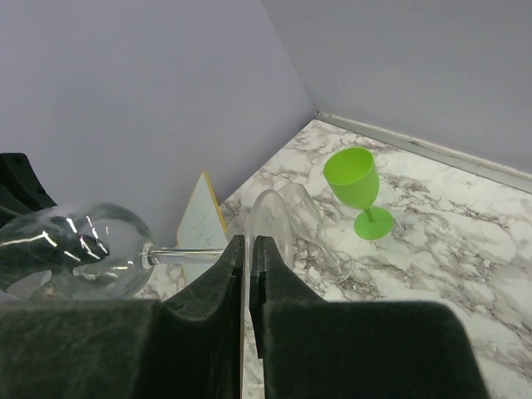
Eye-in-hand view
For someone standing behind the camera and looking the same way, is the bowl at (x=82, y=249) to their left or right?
left
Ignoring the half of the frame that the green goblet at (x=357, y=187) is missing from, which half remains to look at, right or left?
right
